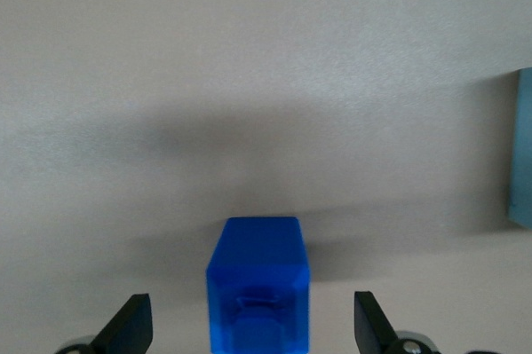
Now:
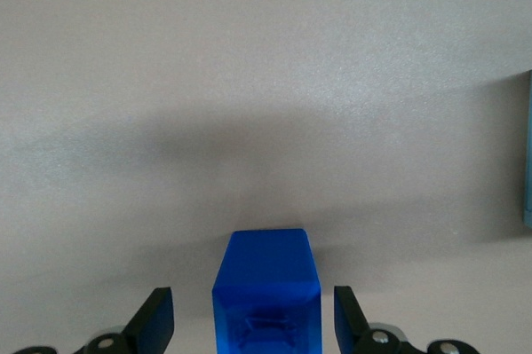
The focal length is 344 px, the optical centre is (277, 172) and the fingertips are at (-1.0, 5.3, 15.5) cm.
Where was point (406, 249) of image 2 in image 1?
[394, 240]
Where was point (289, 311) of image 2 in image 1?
[278, 292]
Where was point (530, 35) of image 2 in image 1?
[520, 35]
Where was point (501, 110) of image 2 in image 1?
[490, 107]
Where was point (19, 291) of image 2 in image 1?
[20, 270]
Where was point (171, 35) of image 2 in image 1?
[172, 24]
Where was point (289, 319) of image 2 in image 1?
[279, 299]
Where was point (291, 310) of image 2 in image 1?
[281, 290]
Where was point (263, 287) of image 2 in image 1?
[255, 269]
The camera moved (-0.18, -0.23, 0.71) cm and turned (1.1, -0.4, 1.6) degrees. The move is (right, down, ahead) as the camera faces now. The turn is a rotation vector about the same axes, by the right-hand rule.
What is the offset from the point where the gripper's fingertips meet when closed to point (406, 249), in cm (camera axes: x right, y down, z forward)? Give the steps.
In image 1: (394, 240)
Lens distortion: small
With the camera's turn undone = (394, 240) rotated by (-1.1, 0.4, -1.6) degrees = (399, 244)
Disparity in x = 399 - 406 = -7 px, too small to triangulate
Depth by eye ≈ 21.3 cm
Right of the camera = (x - centre x) * depth / focal length = (406 - 277) * 21.3 / 344 = 8.0 cm
Down from the camera = (y - centre y) * depth / focal length = (249 - 172) * 21.3 / 344 = 4.8 cm
From the fingertips = (right, down, depth) - fingertips = (8.0, 4.8, 21.3) - (-1.0, 5.3, 15.5) = (9.0, -0.5, 5.8) cm
Would closing now pinch that exact spot? no
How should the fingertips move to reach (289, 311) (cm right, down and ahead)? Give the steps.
In image 1: (278, 292)
Lens distortion: small
With the camera's turn undone = (278, 292) rotated by (-1.1, 0.4, -1.6) degrees = (284, 299)
Disparity in y = 299 - 311 = -12 px
Pixels from centre = 299 - 172 = 127 px
Depth = (focal length * move down - pixels from centre * move ahead) / disparity = (344 * (-0.23) - 127 * 0.71) / (-12) = (-79.12 - 90.17) / (-12) = -169.29 / (-12) = 14.1 cm
Right of the camera = (x - centre x) * depth / focal length = (289 - 277) * 14.1 / 344 = 0.5 cm
Down from the camera = (y - centre y) * depth / focal length = (311 - 172) * 14.1 / 344 = 5.7 cm
From the fingertips = (right, down, depth) - fingertips = (0.5, 5.7, 14.1) - (-1.0, 5.3, 15.5) = (1.5, 0.4, -1.4) cm
Would closing now pinch that exact spot? yes
